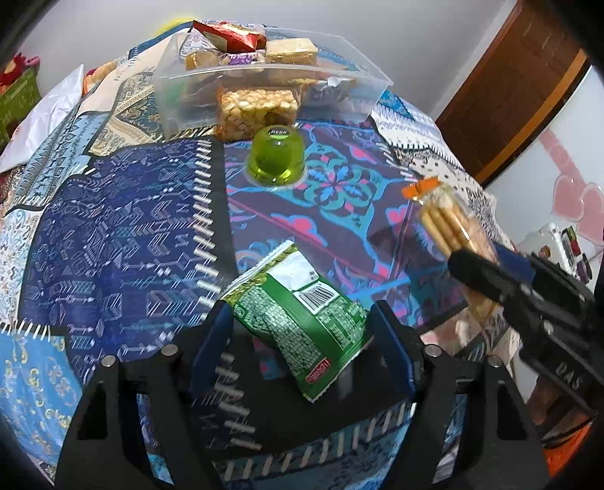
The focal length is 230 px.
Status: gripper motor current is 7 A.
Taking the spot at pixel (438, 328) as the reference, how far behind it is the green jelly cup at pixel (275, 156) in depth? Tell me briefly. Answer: 3.1 cm.
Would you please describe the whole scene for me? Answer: A surface covered with a colourful patchwork-patterned cloth holds a clear container of packaged snacks, with a small green cup in front of it. A black gripper in the foreground has a green packet between its jaws, while another gripper on the right is by a clear packet of stick-shaped snacks. A brown door and a pale wall with pink heart shapes are in the background.
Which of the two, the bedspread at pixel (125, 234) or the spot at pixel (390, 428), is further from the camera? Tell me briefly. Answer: I'd go with the bedspread at pixel (125, 234).
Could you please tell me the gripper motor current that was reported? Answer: It is 7 A.
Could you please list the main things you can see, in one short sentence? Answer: I can see packaged snacks, a clear plastic container, a green cup, a patterned cloth, a brown door and robot grippers.
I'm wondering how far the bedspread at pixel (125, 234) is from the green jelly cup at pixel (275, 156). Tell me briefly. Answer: Straight line: 12.4 cm.
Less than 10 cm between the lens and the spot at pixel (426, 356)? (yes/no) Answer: Yes
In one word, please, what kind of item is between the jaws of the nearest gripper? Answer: Packet
